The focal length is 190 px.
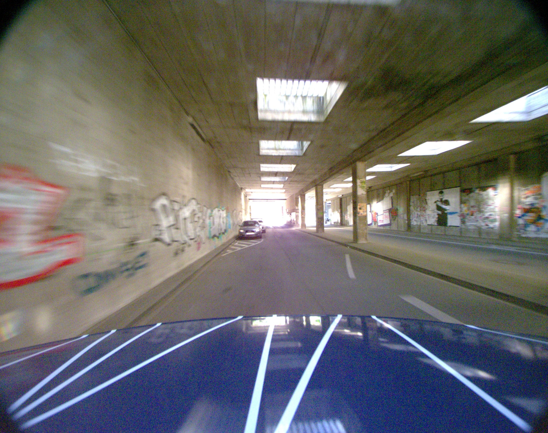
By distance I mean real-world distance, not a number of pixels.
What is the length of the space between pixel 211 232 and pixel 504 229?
15248 millimetres

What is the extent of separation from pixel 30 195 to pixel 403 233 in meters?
19.8

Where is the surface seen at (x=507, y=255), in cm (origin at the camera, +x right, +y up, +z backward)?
(914, -143, -756)

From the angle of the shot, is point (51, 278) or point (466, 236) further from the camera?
point (466, 236)

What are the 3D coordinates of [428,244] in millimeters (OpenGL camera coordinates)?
(8525, -1424, -10667)

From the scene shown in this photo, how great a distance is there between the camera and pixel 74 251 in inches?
98.7

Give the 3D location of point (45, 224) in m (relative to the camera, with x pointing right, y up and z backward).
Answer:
(-2.61, -0.06, -2.18)

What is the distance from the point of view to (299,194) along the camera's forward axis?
24.9m

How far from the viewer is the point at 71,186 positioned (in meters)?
2.48

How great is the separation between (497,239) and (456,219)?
8.19 feet

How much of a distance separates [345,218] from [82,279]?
3138cm

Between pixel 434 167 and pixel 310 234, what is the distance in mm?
10148

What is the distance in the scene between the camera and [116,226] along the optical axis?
10.6ft

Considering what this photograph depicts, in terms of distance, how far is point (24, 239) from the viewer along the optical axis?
1.99 meters

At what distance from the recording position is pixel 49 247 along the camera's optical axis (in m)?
2.21

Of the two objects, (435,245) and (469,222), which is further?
(469,222)

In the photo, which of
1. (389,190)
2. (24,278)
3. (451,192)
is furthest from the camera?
(389,190)

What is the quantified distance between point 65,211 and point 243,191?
69.6 feet

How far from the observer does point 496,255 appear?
744 centimetres

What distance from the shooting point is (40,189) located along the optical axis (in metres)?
2.15

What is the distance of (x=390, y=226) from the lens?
19.9m

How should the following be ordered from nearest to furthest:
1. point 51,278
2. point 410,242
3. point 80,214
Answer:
point 51,278 < point 80,214 < point 410,242

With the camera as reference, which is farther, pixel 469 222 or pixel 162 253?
pixel 469 222
